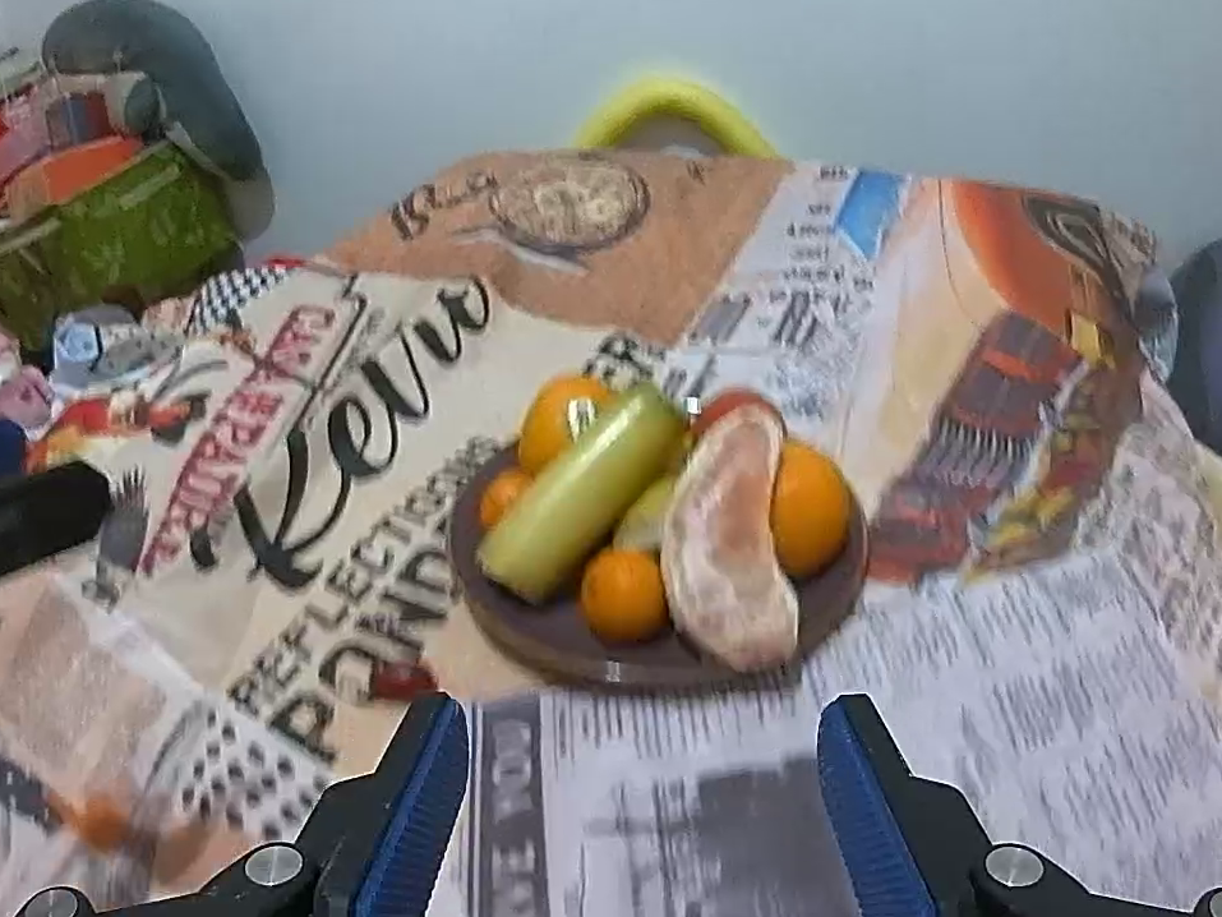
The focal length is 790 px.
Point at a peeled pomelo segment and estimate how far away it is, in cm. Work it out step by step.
Position in the image: (734, 606)
Edges: (661, 545), (772, 536)
Size in pixels = sqrt((772 - 661)^2 + (545 - 536)^2) = 111 px
True size: about 4.3 cm
Depth = focal length * true size / size in pixels = 790 * 4.3 / 111 = 30.6 cm
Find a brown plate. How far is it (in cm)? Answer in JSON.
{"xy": [543, 635], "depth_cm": 31.3}
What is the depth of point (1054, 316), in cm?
46.5
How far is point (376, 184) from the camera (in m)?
1.45
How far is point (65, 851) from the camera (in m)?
0.24
